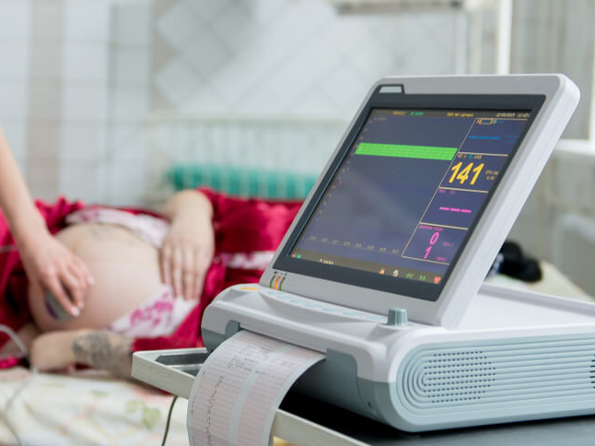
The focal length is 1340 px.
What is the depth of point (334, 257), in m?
1.41
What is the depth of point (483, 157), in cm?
133.6
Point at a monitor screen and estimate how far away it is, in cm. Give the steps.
Pixel: (406, 197)
Endpoints: (314, 275), (530, 109)
Apparent span = √((530 - 314)² + (275 - 109)²) = 272 px
Real span ≈ 28.0 cm
Distance = focal length · real span / apparent span = 1340 · 28.0 / 272 = 137.9 cm
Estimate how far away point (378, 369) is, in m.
1.25
